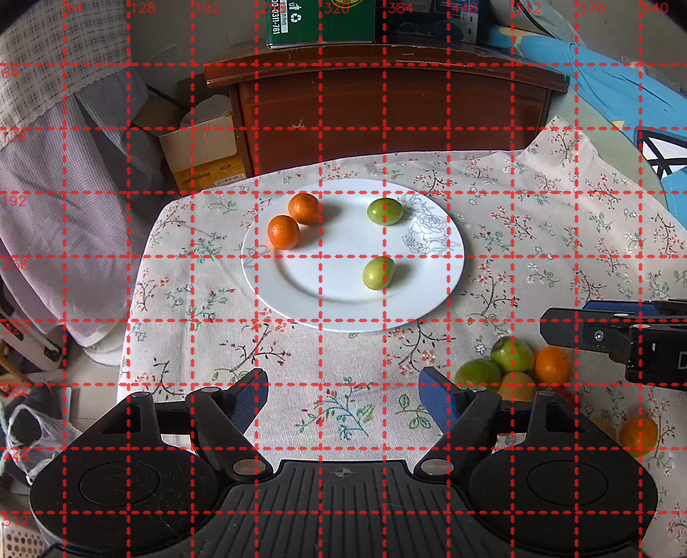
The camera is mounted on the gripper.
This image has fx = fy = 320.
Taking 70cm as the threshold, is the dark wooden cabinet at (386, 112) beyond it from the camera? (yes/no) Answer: no
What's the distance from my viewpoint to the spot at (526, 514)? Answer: 4.0cm or so.
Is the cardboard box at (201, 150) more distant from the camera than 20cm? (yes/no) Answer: yes
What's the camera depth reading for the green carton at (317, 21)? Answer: About 24.1cm from the camera.
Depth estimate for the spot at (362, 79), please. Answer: The spot at (362, 79) sits about 31.0cm away.
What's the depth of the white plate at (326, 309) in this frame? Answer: 24.8cm or so.
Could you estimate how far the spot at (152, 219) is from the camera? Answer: 48.4cm, roughly.
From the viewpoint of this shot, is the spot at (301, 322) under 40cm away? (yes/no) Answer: yes
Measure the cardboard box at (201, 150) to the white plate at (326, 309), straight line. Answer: The distance is about 38.4cm.
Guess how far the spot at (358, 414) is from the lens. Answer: About 20.4cm from the camera.
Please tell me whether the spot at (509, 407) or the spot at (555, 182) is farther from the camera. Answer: The spot at (555, 182) is farther.
